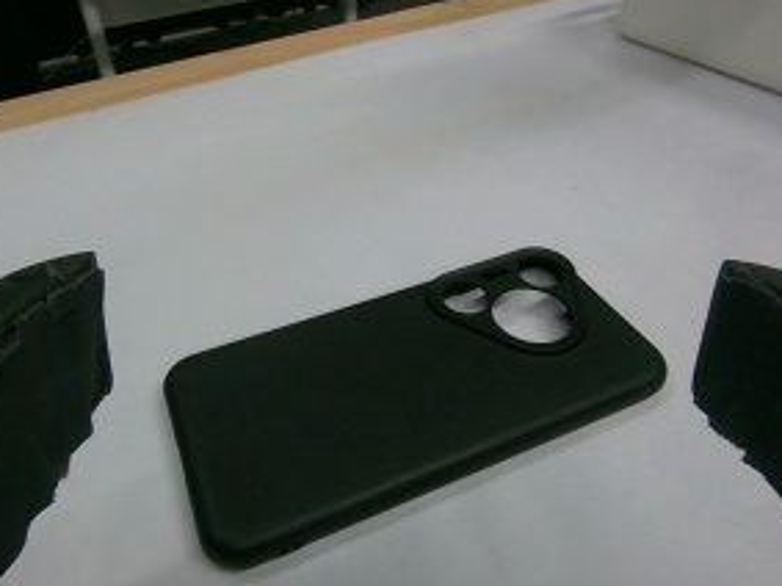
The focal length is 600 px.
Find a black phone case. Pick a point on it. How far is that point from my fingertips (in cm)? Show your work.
Where the fingertips would meet: pixel (396, 297), depth ≈ 11.4 cm
Black phone case: pixel (338, 413), depth ≈ 19.3 cm
Forward = object depth - fingertip depth = 19.3 - 11.4 = 7.9 cm
Right of the fingertips ≈ -1.2 cm
Down from the fingertips ≈ 4.2 cm
Straight-line distance = √(forward² + right² + down²) = √(7.9² + (-1.2)² + 4.2²) = 9.0 cm
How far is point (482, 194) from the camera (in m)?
0.304
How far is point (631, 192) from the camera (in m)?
0.303
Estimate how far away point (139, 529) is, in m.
0.176
